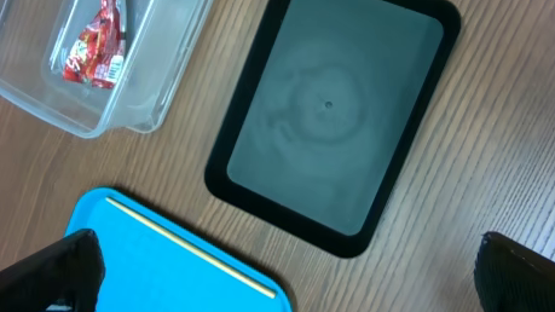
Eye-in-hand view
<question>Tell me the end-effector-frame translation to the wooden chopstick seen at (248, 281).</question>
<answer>left: 0.045 meters; down: 0.295 meters; forward: 0.254 meters</answer>
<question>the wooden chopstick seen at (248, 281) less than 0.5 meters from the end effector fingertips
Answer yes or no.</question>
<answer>yes</answer>
